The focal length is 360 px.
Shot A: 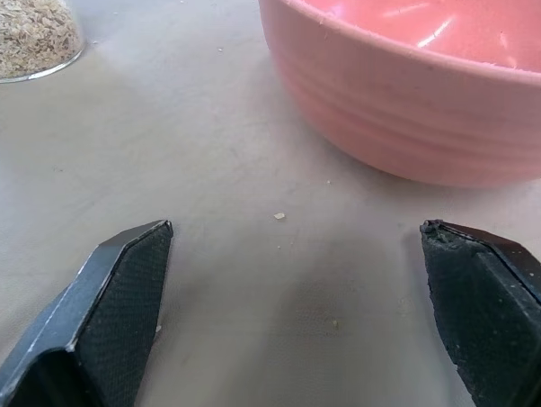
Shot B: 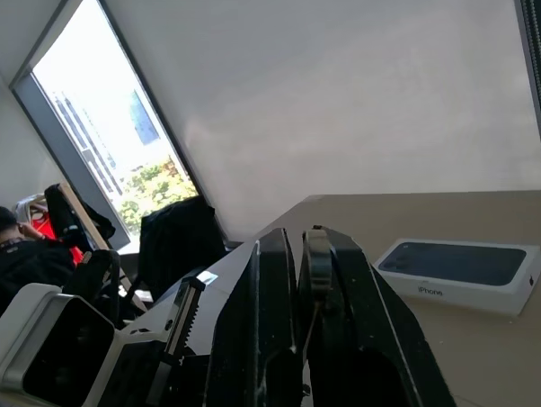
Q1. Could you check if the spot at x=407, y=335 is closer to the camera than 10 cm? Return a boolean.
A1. True

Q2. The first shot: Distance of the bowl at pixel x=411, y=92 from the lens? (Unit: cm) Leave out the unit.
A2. 8.0

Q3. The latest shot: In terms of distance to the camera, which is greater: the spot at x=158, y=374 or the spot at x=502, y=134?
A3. spot at x=502, y=134

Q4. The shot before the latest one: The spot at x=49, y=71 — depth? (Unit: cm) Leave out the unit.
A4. 16.2

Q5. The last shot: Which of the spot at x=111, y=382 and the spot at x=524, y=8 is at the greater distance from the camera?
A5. spot at x=524, y=8

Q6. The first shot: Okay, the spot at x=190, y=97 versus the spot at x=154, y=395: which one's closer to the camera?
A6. spot at x=154, y=395

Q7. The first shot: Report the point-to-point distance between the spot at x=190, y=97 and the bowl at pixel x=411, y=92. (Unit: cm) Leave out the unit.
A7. 10.2

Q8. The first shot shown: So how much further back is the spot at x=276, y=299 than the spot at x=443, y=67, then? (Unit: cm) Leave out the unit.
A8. 2.4

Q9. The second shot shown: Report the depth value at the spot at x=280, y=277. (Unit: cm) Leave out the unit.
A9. 7.0

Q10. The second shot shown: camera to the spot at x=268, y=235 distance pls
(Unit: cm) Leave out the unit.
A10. 8.8

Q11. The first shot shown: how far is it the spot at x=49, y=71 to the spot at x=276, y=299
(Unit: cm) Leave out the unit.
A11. 15.2

